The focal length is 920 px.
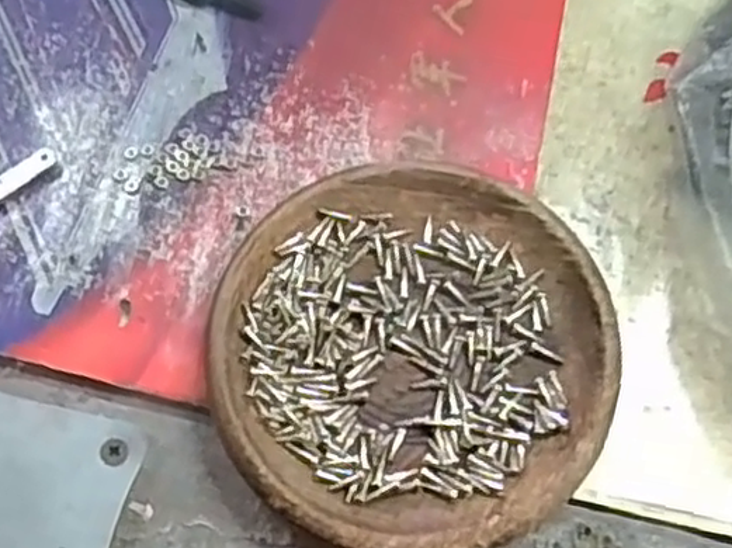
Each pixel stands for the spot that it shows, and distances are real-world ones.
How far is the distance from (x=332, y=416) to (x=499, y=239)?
7.6 centimetres

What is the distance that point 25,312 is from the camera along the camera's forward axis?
268mm

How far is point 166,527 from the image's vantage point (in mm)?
254

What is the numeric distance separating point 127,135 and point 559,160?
140 millimetres

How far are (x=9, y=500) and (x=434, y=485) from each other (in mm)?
118

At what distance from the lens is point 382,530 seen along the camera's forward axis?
24.3 centimetres

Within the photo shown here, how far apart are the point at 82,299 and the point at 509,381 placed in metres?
0.129

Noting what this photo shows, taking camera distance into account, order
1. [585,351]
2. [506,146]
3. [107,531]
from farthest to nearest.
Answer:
[506,146], [585,351], [107,531]

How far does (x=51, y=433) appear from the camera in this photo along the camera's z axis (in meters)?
0.250

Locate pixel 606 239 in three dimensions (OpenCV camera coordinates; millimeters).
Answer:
(75, -11, 298)

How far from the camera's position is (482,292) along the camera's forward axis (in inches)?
11.00

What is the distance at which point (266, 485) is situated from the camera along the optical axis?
242 millimetres

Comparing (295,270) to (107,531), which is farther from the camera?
(295,270)

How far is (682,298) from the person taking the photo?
29.7 centimetres

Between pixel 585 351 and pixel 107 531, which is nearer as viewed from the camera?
pixel 107 531

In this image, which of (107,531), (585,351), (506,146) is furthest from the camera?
(506,146)

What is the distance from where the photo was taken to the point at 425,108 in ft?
1.005

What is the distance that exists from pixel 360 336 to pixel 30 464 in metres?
0.101

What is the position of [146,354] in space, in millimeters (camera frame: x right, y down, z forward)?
(-65, 24, 268)

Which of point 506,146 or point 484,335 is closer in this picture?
point 484,335

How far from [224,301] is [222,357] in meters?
0.017

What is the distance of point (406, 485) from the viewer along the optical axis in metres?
0.254

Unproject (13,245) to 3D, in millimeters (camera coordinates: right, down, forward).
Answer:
(-109, -9, 276)
